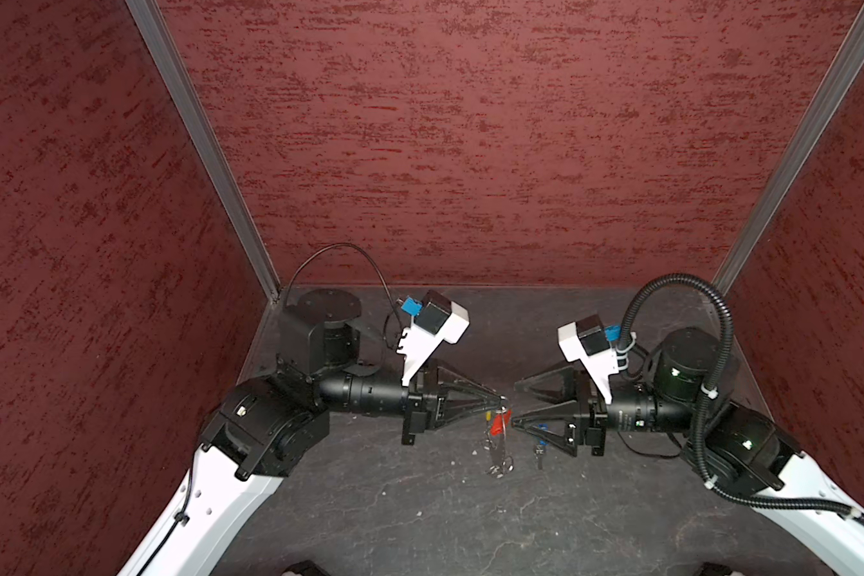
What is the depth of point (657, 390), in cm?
49.6
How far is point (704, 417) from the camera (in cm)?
45.2
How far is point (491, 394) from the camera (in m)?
0.504
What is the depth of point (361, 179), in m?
1.017
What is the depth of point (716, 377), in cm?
43.7
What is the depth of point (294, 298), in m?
1.212
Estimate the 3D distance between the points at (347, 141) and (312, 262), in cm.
37.1
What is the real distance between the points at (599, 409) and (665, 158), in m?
0.715
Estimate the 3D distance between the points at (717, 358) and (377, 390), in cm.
33.3
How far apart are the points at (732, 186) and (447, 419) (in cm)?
91.4
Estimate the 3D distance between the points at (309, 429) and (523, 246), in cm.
84.4
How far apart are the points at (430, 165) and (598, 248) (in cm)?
46.3
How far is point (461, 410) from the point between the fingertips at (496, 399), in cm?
4.0
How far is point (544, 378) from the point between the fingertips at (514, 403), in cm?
4.9
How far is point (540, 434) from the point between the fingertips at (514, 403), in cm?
5.0
